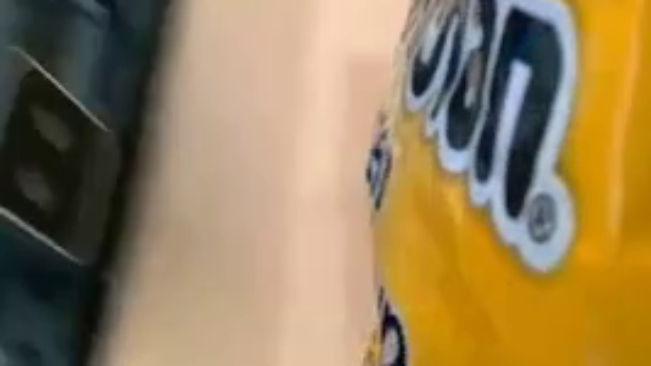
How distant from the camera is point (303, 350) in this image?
0.694 feet

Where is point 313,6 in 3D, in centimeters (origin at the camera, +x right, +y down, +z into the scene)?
(-0.3, -5.8, 27.1)

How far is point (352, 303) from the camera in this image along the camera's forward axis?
21.4cm

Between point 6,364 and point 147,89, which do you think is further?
point 147,89

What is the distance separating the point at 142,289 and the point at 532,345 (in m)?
0.186

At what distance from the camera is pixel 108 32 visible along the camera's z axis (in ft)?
0.918

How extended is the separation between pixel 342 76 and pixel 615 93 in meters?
0.200

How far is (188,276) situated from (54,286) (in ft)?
0.115

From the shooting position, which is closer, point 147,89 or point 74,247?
point 74,247

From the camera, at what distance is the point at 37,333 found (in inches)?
8.94

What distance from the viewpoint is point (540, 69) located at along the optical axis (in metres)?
0.064

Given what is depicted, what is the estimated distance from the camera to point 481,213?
68 millimetres

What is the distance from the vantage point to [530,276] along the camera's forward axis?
0.061 metres

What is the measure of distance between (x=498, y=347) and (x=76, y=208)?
0.181 m

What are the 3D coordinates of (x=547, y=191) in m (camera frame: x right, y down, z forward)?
(0.017, 0.001, 0.061)

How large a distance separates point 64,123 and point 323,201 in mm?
71

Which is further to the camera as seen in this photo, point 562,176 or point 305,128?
point 305,128

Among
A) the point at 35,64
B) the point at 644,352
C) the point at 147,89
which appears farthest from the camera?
the point at 147,89

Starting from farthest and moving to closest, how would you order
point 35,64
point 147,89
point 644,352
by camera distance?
point 147,89 → point 35,64 → point 644,352

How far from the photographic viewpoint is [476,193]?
7.0cm

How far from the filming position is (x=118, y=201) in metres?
0.250

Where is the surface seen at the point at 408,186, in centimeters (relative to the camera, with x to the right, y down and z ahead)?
(1.0, 0.0, 9.0)
